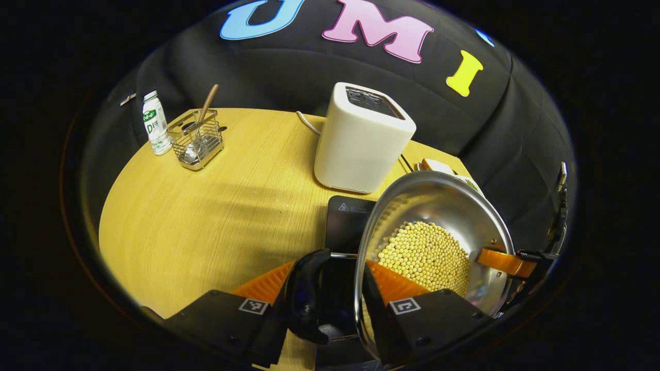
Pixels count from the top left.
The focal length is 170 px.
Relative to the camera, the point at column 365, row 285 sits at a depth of 9.1 centimeters.
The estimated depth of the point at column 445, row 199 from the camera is 19.8 centimeters.
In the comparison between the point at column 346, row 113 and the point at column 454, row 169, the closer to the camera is the point at column 346, row 113.
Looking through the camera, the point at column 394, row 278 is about 9.5 centimeters away.
